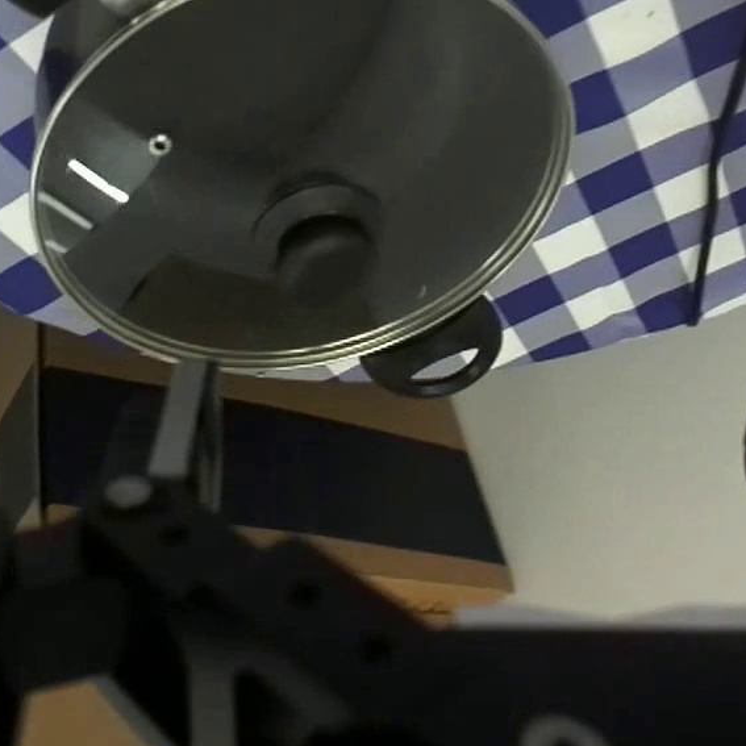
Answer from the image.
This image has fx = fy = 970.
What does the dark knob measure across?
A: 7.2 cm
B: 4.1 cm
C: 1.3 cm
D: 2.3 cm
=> B
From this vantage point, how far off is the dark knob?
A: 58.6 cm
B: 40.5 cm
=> B
